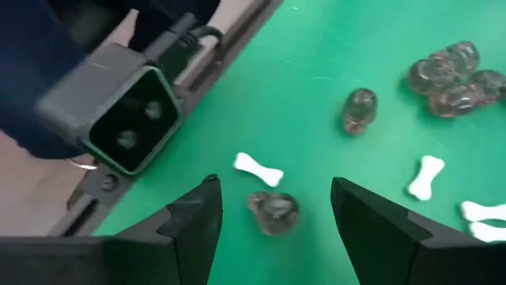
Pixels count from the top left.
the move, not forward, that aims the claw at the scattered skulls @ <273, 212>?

0.2 centimetres left, 2.0 centimetres down.

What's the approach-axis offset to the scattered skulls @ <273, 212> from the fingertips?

About 1.0 centimetres.

